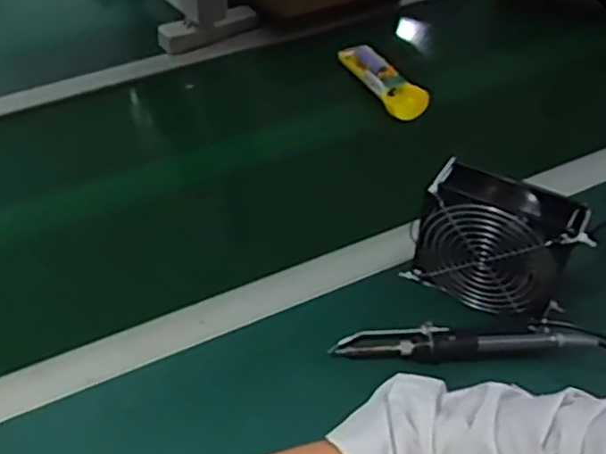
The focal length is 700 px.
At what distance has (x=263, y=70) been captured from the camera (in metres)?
0.969

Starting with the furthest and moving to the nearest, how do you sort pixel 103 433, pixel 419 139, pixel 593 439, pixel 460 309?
pixel 419 139
pixel 460 309
pixel 103 433
pixel 593 439

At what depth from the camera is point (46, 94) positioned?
925 mm

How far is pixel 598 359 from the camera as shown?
568mm

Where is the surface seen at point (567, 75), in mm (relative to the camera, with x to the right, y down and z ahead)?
(336, -194, 914)

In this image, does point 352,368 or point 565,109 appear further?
point 565,109

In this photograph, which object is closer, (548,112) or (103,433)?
(103,433)

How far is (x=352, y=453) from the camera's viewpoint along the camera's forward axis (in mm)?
370

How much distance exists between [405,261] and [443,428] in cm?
28.9

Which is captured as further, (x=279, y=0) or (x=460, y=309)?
(x=279, y=0)

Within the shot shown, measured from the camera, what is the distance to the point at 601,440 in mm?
321

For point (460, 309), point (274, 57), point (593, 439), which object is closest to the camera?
point (593, 439)

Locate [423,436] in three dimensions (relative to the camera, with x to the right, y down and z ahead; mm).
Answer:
(63, 110, 373)

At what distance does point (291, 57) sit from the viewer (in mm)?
956

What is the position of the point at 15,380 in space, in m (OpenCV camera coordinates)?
(-0.240, 0.128, 0.572)

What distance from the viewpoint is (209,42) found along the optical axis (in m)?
0.964

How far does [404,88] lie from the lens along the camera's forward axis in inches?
32.60

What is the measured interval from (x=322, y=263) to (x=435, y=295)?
105mm

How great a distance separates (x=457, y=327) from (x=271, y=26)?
1.872 ft

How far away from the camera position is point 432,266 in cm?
61.4

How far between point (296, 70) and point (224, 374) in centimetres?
50.2

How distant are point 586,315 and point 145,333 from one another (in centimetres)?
37.8

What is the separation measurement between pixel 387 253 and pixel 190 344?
0.662ft
